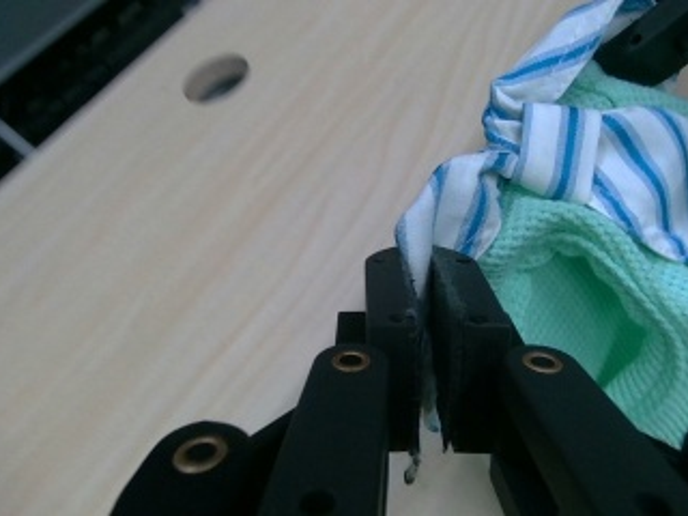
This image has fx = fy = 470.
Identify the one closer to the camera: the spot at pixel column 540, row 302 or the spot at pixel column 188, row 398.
spot at pixel column 540, row 302
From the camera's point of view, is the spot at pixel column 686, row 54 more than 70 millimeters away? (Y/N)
Y
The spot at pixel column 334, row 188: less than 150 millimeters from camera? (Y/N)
N
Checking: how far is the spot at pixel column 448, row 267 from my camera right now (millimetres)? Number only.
93
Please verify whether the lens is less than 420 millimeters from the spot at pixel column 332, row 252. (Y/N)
Y
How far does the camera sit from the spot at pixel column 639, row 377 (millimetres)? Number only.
106
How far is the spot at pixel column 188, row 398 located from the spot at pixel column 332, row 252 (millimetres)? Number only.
94
